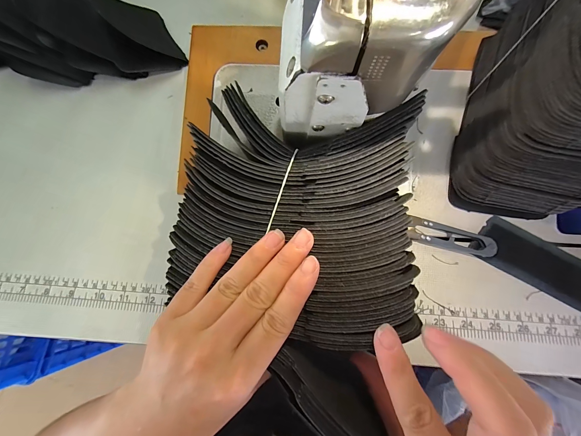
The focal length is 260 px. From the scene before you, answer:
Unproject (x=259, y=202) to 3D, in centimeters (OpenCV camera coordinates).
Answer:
(-2.1, -1.0, 17.3)

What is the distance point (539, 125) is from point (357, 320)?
17.9 cm

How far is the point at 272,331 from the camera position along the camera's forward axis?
14.3 centimetres

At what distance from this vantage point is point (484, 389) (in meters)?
0.113

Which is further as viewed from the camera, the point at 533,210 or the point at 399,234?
the point at 533,210

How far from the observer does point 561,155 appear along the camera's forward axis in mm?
182

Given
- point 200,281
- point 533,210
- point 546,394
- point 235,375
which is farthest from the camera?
point 546,394

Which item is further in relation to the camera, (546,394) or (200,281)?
(546,394)

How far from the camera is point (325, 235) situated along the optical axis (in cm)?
15.9

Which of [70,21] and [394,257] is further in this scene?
[70,21]

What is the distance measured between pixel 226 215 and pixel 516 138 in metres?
0.218

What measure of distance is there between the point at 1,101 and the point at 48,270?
217 mm

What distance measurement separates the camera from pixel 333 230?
0.158 m

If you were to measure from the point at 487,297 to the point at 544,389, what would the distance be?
274 millimetres

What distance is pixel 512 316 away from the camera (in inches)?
9.52

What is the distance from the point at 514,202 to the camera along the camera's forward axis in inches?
8.93

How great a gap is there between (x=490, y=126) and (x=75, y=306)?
0.412m

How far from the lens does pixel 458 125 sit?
26.5 cm

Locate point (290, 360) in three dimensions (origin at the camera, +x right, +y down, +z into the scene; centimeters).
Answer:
(0.0, 8.6, 15.4)

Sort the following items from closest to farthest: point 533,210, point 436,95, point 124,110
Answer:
point 533,210 → point 436,95 → point 124,110

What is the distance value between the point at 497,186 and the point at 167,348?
27.3 cm

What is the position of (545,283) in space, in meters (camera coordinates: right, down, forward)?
(0.246, 0.063, 0.247)

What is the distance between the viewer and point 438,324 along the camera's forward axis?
9.51 inches
